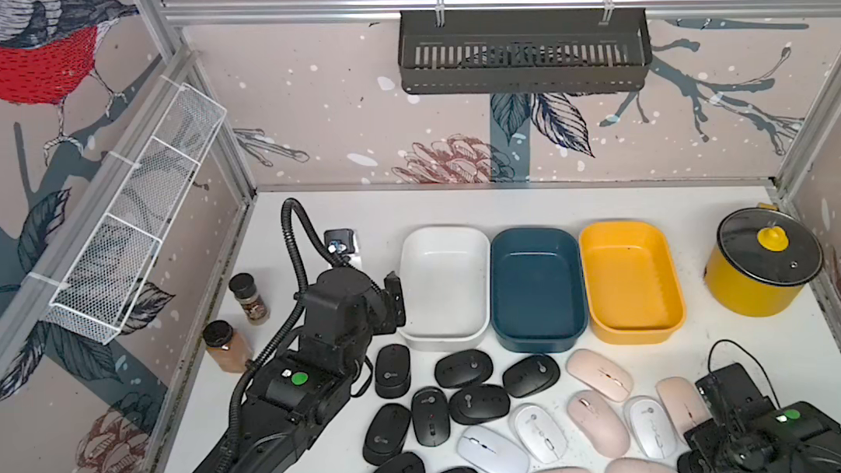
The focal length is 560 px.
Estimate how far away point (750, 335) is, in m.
0.997
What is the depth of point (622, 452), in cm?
86.2
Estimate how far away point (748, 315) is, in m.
1.025
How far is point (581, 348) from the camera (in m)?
0.981
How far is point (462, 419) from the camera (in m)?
0.887
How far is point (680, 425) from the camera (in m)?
0.877
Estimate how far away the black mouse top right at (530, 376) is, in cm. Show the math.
Opposite edges: (501, 385), (560, 366)
True span ~ 10.1 cm
Span in the image = sqrt((560 - 501)**2 + (385 - 366)**2) = 62 px
Distance from the camera = focal length * true span / span in the image = 560 * 10.1 / 62 = 91.2 cm
